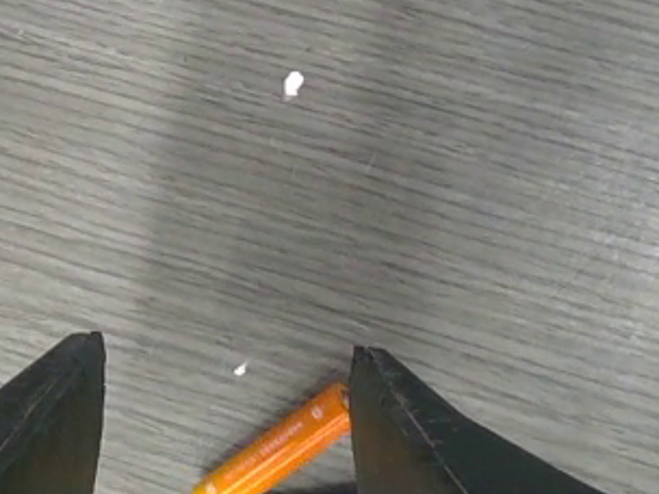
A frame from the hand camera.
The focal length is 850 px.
[INFO] depth reading for the surface at x=573, y=126: 16 centimetres
[INFO] farthest of the surface at x=105, y=464 and the surface at x=85, y=386: The surface at x=105, y=464
[INFO] the surface at x=449, y=35 distance from viewpoint: 16 centimetres
